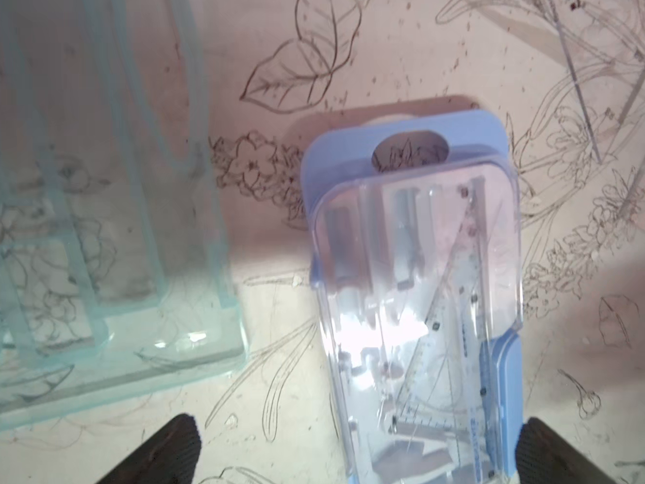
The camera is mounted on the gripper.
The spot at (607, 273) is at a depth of 7.6 in.
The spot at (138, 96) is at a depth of 5.5 in.
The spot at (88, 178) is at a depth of 5.6 in.
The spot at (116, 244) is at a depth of 5.9 in.
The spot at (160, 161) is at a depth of 5.7 in.
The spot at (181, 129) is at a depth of 5.7 in.
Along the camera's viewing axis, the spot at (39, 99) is 5.4 in out.
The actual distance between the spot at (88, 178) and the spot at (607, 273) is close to 11.3 in.
